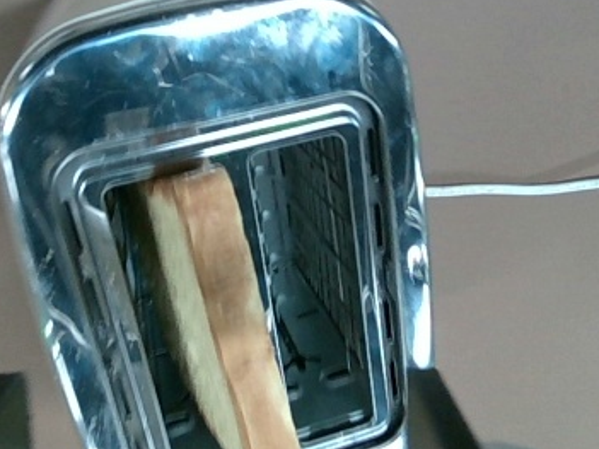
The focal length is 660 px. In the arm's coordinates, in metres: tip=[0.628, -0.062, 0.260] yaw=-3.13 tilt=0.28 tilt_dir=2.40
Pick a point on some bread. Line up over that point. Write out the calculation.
Bread: at (210, 303)
Going straight down, the gripper lands at: (195, 294)
Error right in the image ≈ 0.005 m
Error up in the image ≈ -0.003 m
Image right, in the arm's axes = (cos(yaw), sin(yaw)) = (cos(-3.13), sin(-3.13)) = (-1.000, -0.012)
Image up, in the arm's axes = (-sin(yaw), cos(yaw)) = (0.012, -1.000)
Move = error right × image right + error up × image up = 0.005 × (-1.000, -0.012) + (-0.003) × (0.012, -1.000) = (-0.005, 0.003) m
Target = tip + move = (0.628, -0.062) + (-0.005, 0.003) = (0.623, -0.059) m
Distance to move = √((-0.005)² + 0.003²) = 0.006 m
Lined up before the move (within 0.02 m)? 0.006 < 0.02, so yes
